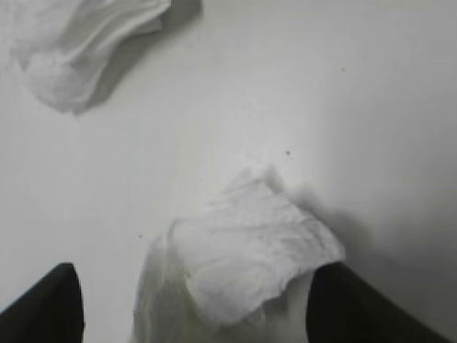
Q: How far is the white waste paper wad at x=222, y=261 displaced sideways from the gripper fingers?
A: 0.9 cm right
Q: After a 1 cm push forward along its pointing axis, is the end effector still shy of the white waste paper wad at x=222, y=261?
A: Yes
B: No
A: A
